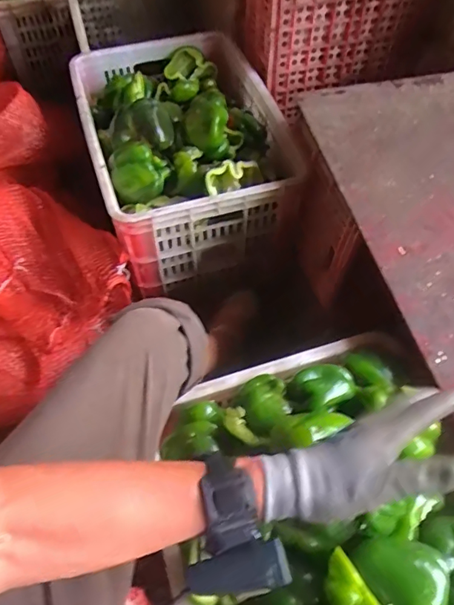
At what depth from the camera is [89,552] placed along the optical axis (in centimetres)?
32.8

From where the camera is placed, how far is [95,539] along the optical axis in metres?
0.33

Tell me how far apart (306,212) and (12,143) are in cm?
66.9

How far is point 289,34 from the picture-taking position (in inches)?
37.07

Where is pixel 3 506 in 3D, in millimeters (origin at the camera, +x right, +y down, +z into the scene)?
(-141, 129, 307)

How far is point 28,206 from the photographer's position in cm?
98.6

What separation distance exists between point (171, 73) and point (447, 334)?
0.87m

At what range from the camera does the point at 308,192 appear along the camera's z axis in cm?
85.5

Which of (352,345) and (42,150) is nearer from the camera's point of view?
(352,345)

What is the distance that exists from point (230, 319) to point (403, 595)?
0.67 meters

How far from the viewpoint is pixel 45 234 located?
98.6 centimetres

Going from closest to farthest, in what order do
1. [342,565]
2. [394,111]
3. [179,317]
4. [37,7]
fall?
1. [342,565]
2. [179,317]
3. [394,111]
4. [37,7]

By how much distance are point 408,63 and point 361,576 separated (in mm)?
1009

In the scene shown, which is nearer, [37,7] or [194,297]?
[194,297]

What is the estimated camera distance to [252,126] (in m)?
1.02

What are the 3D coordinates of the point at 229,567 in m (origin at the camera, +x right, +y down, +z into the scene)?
(0.002, 0.185, 0.339)

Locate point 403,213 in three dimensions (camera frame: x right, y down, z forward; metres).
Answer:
(0.253, -0.127, 0.696)

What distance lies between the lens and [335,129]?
78.3 cm

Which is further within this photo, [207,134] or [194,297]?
[194,297]

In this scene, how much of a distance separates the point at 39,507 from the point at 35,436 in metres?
0.17

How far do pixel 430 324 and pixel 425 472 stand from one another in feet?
0.95

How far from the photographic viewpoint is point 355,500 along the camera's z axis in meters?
0.34

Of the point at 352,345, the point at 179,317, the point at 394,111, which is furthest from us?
the point at 394,111
